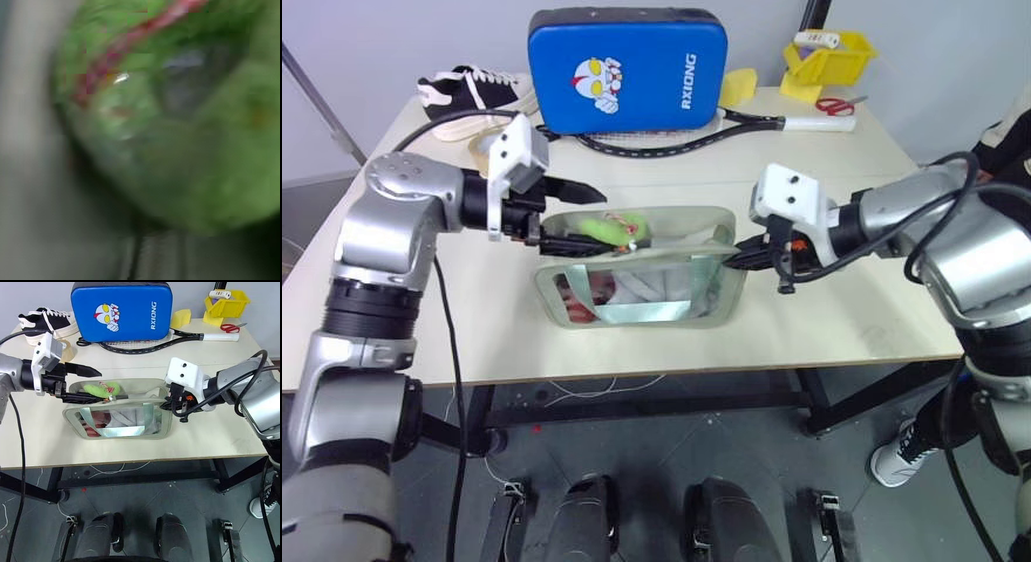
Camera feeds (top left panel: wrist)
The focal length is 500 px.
Query: Checking: how far is pixel (69,233) from my camera right now? Reply in plain English.
Result: Pixel (69,233) sits 0.079 m from the camera.
Query: Depth estimate for pixel (223,162), please. Reply in plain English.
Result: Pixel (223,162) sits 0.065 m from the camera.
Query: Can you tell how far pixel (232,207) is from the camera? Reply in plain English.
Result: Relative to the camera, pixel (232,207) sits at a depth of 0.066 m.
Query: What depth does the camera see pixel (237,4) at? Reply in plain English.
Result: Pixel (237,4) appears at a camera distance of 0.078 m.
Query: Find the real distance, not the image one, between pixel (223,162) and pixel (122,153). Reply in plain English.
Result: The Euclidean distance from pixel (223,162) to pixel (122,153) measures 0.018 m.
